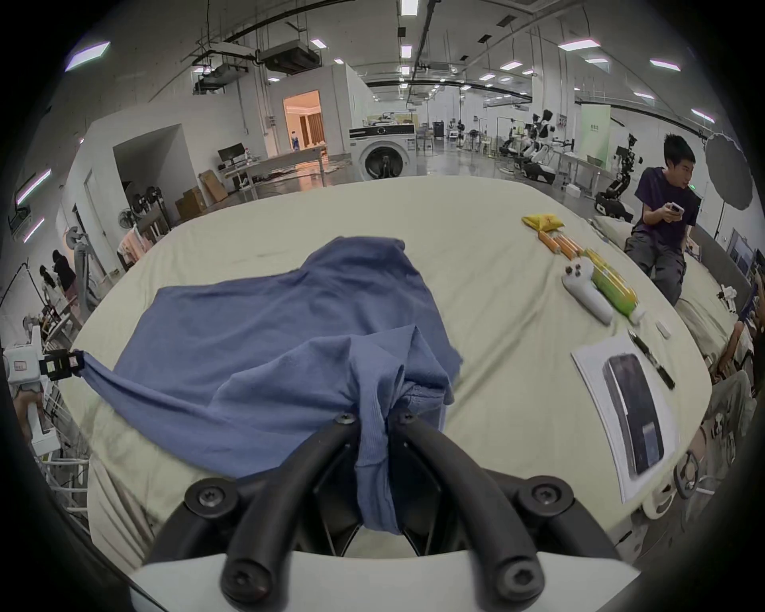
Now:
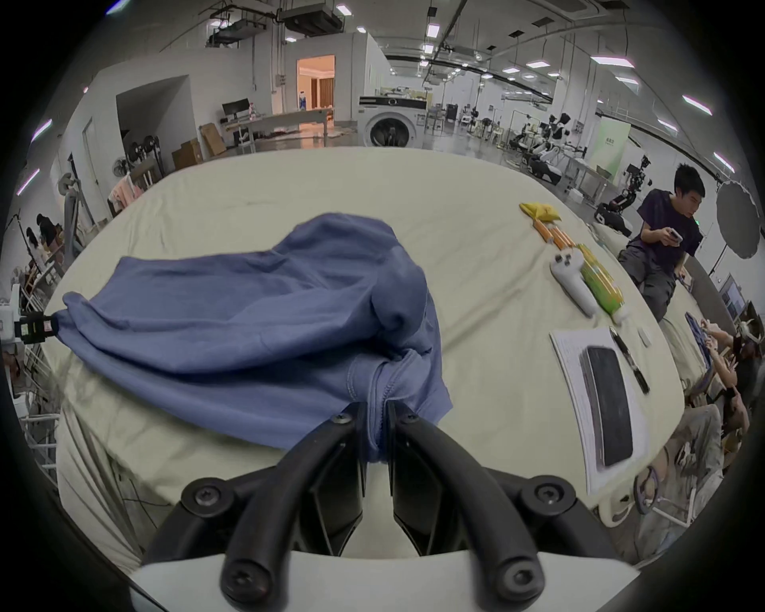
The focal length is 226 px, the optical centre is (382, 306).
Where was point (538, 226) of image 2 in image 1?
[544, 238]
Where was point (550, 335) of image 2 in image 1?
[571, 354]
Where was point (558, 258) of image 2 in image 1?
[569, 270]
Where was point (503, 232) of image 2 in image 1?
[512, 253]
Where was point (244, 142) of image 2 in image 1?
[244, 187]
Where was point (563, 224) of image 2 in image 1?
[567, 230]
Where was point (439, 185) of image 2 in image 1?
[442, 212]
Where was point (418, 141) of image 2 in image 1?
[413, 165]
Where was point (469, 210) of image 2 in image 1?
[476, 236]
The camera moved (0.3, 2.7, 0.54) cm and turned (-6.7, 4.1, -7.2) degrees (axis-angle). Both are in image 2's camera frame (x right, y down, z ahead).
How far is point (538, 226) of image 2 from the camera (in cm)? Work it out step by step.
Match in image 1: (544, 238)
Lens distortion: too large to triangulate
Depth: about 42.8 cm
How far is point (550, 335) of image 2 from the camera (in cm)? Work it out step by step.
Match in image 1: (571, 354)
Lens distortion: too large to triangulate
Depth: about 24.3 cm
